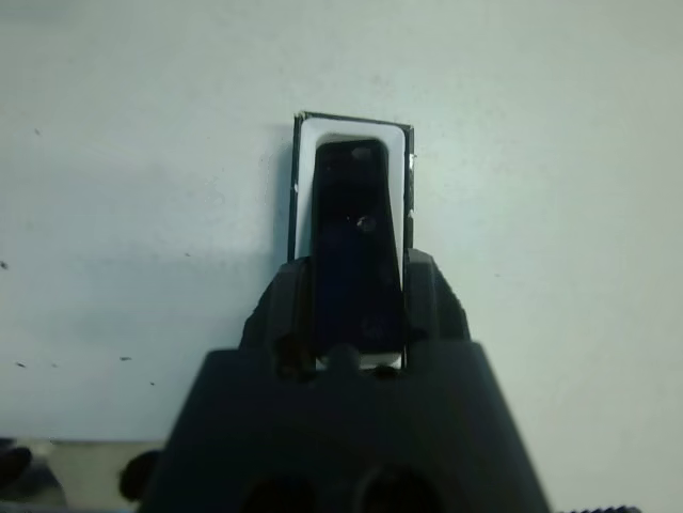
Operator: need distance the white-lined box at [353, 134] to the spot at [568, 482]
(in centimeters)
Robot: 20.5 cm.
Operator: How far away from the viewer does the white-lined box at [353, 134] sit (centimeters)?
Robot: 12.3 cm.
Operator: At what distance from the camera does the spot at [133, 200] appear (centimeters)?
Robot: 13.1 cm.
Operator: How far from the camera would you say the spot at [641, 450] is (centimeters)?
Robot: 17.8 cm.
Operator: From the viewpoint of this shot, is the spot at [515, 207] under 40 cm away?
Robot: Yes.
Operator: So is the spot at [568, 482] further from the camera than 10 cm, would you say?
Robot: Yes.
